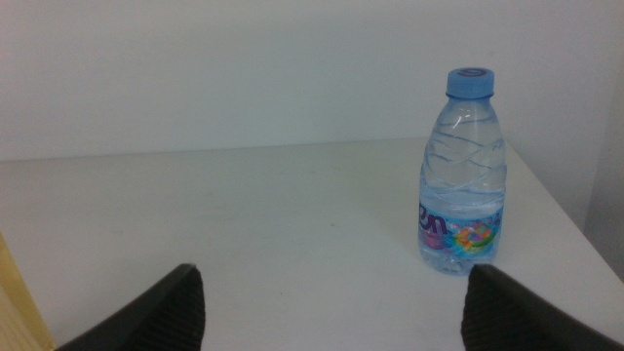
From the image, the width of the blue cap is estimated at 3.1 cm.
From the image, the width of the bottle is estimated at 6.3 cm.
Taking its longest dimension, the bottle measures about 16.9 cm.
